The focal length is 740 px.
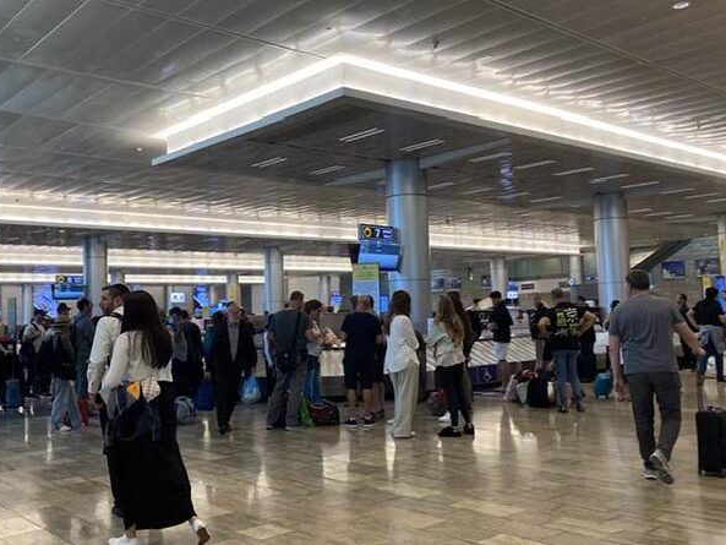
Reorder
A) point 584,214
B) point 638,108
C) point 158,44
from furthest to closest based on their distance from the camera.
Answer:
1. point 584,214
2. point 638,108
3. point 158,44

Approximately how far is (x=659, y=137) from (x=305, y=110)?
29.2 ft

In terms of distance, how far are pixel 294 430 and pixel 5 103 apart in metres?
7.36

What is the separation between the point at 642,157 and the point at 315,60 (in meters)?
8.07

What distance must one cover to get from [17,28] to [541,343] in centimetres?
941

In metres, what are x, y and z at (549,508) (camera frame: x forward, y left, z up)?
(5.35, -1.35, -1.71)

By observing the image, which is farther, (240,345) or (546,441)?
(240,345)

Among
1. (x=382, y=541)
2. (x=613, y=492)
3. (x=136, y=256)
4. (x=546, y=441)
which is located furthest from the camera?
(x=136, y=256)

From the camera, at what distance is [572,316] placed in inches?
401

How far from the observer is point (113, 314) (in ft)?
16.6

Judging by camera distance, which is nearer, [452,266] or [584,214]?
[584,214]

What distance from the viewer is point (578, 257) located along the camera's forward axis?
49064mm

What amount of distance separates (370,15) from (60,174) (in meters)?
12.0

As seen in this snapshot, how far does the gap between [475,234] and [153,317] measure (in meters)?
33.9

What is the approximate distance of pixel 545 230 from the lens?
3676cm

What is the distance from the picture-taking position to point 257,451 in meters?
8.14

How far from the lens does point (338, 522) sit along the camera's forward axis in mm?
5209

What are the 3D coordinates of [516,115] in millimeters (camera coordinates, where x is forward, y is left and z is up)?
(12732, -2638, 2703)

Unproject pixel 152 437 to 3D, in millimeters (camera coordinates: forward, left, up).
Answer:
(4591, 1317, -1033)

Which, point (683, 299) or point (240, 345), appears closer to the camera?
point (240, 345)

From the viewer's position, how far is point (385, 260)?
45.7 feet

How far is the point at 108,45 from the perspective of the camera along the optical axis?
9582mm

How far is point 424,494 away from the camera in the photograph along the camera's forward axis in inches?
233
